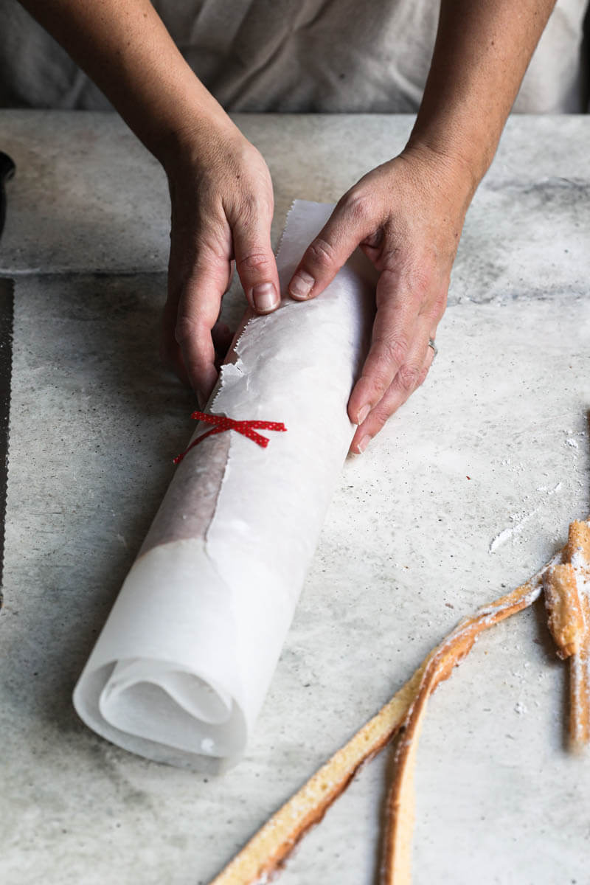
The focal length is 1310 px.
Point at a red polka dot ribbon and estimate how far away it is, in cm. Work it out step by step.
Pixel: (231, 425)
Edge pixels: (176, 456), (284, 425)
Size in pixels = √((284 - 176)² + (456 - 425)²) = 112 px
Actual size ≈ 6.4 cm
Depth = focal length × actual size / size in pixels = 1310 × 6.4 / 112 = 74.9 cm
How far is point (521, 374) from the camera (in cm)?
89.3
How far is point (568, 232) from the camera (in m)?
1.019
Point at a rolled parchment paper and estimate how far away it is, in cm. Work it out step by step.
Pixel: (233, 532)
Edge pixels: (149, 754), (330, 209)
Size in pixels = √((330 - 149)² + (754 - 209)²) = 574 px
Actual size ≈ 30.7 cm
Depth = focal length × actual size / size in pixels = 1310 × 30.7 / 574 = 70.1 cm
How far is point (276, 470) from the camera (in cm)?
73.1
